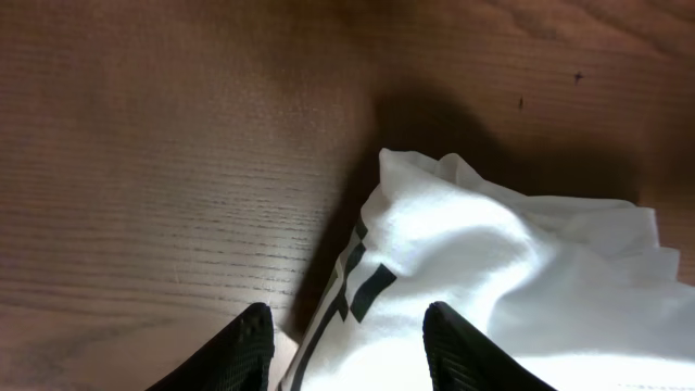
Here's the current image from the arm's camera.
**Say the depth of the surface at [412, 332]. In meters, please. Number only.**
0.14

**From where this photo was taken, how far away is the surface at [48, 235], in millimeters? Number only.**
188

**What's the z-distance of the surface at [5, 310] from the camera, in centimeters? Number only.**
20

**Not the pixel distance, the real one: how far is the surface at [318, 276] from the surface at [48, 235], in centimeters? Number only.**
15

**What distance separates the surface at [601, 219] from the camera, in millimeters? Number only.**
193

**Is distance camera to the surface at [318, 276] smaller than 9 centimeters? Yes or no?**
no

